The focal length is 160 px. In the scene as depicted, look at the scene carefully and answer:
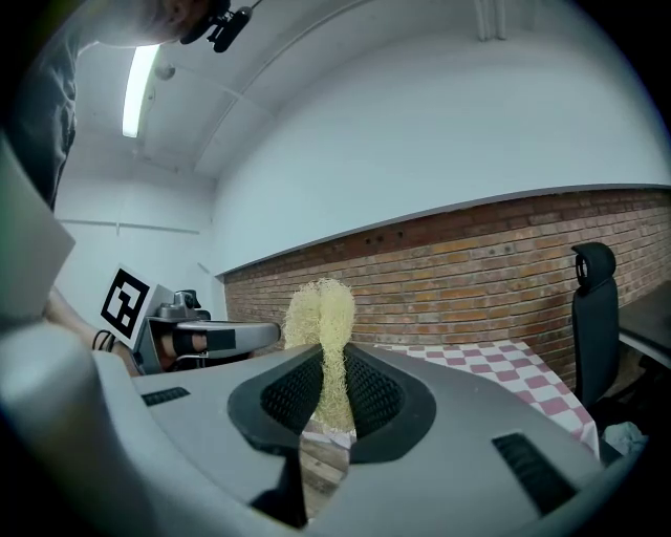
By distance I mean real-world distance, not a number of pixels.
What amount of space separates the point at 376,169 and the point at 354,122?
1.440 ft

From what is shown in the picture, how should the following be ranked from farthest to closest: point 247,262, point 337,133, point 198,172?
point 198,172 → point 247,262 → point 337,133

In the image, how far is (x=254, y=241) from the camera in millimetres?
1392

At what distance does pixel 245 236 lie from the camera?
1.492m

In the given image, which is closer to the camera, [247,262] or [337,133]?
[337,133]

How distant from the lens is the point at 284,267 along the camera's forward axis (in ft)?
4.457

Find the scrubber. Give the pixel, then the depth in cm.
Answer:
(322,325), 10.7 cm

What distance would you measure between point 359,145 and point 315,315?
1.047 meters

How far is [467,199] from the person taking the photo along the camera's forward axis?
1.740 ft

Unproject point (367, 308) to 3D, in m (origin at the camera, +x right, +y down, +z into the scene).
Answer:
(0.204, 0.256, 0.933)

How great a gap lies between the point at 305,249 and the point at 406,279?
766 millimetres

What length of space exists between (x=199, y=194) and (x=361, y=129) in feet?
9.081

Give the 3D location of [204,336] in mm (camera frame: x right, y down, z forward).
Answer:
(-114, 61, 110)

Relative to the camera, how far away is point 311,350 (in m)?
0.094

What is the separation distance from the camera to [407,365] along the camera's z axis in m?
0.067

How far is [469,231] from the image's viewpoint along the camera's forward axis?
634mm

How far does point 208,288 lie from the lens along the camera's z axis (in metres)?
2.046

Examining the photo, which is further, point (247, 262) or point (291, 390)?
point (247, 262)
